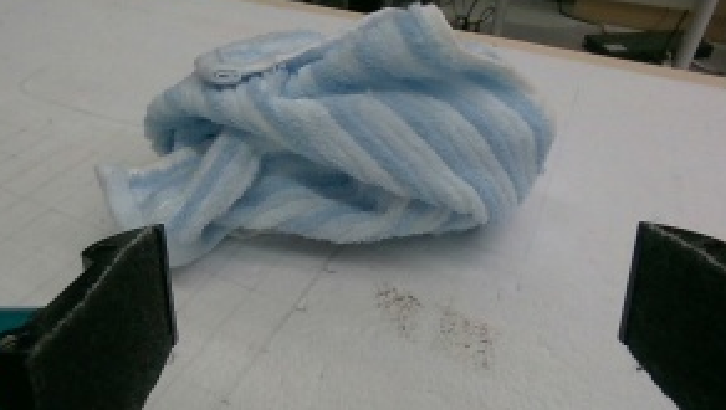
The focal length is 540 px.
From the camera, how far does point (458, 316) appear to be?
0.211m

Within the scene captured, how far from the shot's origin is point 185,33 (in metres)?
0.445

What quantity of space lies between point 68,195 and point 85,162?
30mm

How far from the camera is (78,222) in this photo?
0.249 meters

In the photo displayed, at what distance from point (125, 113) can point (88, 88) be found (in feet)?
0.165

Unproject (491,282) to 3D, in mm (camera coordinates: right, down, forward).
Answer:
(53, 32, 227)

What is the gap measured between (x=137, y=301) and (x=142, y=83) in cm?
32.7

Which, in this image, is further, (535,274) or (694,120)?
(694,120)

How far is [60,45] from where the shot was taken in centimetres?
42.1

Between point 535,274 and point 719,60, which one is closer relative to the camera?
point 535,274

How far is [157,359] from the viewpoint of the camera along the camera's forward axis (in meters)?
0.088

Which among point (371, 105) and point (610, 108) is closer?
point (371, 105)

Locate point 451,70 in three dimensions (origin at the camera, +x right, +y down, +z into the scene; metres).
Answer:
(0.034, -0.052, 0.214)

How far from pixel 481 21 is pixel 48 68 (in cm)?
208.5

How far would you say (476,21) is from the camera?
2231mm

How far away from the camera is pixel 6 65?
387mm

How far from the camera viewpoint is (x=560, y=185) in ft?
0.935
